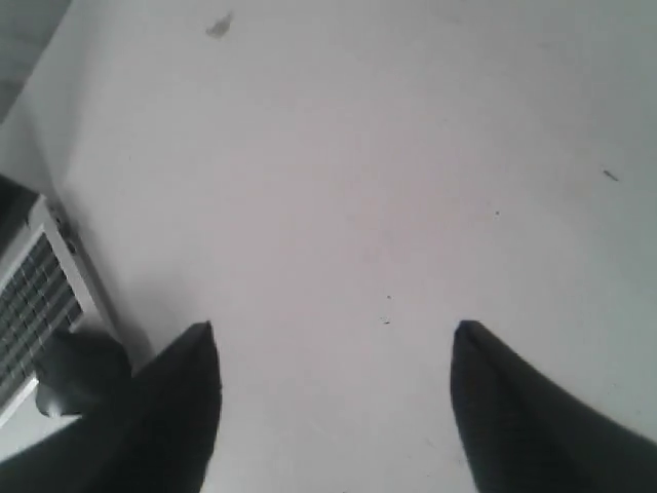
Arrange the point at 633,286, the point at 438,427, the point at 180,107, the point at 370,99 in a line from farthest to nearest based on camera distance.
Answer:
1. the point at 180,107
2. the point at 370,99
3. the point at 438,427
4. the point at 633,286

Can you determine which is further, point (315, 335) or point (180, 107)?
point (180, 107)

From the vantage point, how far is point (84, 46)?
1.752ft

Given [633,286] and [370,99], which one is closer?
[633,286]

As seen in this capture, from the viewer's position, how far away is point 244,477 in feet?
1.187

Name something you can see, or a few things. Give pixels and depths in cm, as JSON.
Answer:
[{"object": "metal grille", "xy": [35, 298], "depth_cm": 50.8}]

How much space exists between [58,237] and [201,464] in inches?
17.86

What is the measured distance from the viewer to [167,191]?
1.443ft

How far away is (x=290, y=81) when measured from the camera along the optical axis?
370mm

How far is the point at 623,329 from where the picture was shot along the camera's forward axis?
0.240 metres

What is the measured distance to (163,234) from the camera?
438 mm

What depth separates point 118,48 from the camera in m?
0.498

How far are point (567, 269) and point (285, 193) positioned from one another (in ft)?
0.628

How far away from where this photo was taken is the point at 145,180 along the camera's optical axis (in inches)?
18.06

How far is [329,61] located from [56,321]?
0.353 meters

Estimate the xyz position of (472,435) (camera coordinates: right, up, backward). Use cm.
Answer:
(3.0, -4.3, -10.4)

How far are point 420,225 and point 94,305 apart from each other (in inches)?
12.10

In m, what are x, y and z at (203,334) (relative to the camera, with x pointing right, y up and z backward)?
(-0.026, -0.024, -0.108)
